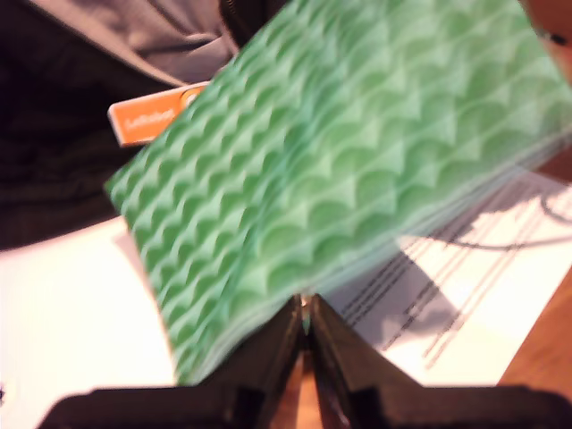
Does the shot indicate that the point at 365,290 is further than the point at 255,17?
No

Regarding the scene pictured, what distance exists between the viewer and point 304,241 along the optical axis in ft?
0.43

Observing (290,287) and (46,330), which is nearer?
(290,287)

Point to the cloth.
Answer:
[340, 161]

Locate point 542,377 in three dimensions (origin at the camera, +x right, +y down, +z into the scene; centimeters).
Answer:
(12.1, 7.6, 19.5)

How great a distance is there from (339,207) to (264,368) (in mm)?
61

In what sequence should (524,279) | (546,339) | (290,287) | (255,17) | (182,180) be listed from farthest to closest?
(255,17) > (524,279) > (546,339) > (182,180) > (290,287)

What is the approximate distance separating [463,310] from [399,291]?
0.04 metres

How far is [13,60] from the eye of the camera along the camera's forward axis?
305mm

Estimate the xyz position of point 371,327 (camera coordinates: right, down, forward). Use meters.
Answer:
(0.043, 0.059, 0.219)

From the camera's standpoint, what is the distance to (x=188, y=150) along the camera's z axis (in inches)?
7.45

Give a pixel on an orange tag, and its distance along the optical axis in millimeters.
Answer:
[153,117], 353 millimeters

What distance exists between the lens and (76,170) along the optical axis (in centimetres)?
31.1

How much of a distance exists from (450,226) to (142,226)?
19.2 centimetres

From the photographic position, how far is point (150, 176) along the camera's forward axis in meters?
0.20

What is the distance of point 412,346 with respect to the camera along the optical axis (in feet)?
0.69

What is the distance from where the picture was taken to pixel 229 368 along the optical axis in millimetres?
86

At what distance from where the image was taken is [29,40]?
30.3 cm

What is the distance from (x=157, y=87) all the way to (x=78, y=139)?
8.2cm
